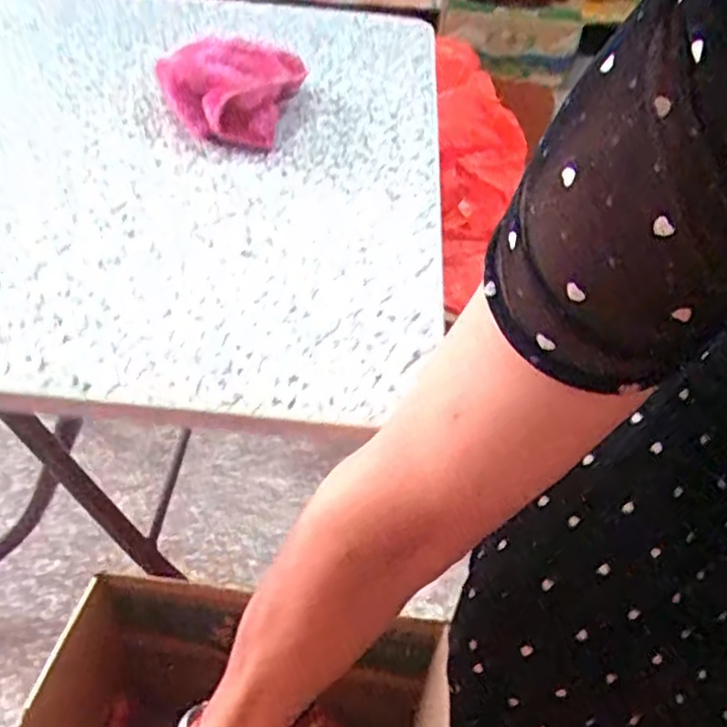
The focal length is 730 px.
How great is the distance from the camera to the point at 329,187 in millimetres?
582

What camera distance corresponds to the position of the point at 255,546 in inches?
40.90

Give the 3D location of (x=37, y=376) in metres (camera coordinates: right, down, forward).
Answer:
(-0.183, 0.007, 0.411)

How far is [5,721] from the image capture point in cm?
83.5

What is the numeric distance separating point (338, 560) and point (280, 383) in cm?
11.0

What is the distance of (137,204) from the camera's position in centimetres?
54.7

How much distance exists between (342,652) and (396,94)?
0.52 m

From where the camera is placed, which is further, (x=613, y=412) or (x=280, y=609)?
(x=280, y=609)

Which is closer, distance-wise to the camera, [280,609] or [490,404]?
[490,404]

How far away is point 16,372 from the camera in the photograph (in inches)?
16.22

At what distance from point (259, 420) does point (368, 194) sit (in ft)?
0.80

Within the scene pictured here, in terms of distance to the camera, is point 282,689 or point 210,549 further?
point 210,549

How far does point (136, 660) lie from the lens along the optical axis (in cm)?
62.5

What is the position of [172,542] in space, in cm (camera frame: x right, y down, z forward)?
(-27.2, 25.4, 104.1)

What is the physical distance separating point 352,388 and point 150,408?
11.3 cm

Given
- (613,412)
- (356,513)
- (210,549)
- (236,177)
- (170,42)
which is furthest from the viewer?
(210,549)

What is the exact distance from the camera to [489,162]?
3.724 feet

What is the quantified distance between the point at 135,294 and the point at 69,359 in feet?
0.21

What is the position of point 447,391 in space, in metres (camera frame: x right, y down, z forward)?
(0.036, 0.012, 0.309)

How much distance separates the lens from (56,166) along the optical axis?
1.855 feet

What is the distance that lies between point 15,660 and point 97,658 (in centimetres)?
35.1

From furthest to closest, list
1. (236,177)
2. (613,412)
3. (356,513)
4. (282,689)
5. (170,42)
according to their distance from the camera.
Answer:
(170,42), (236,177), (282,689), (356,513), (613,412)

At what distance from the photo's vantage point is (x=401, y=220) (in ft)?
1.80
